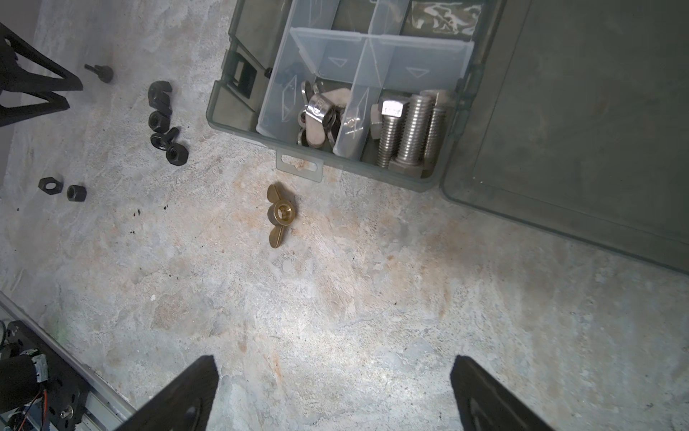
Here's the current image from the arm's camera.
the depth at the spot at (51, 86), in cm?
27.9 centimeters

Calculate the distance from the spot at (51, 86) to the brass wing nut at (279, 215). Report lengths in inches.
12.2 inches

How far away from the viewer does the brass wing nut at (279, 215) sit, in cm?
23.8 centimeters

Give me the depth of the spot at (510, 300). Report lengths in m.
0.177 meters

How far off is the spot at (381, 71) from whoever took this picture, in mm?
183 millimeters

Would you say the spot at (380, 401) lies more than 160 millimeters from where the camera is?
Yes

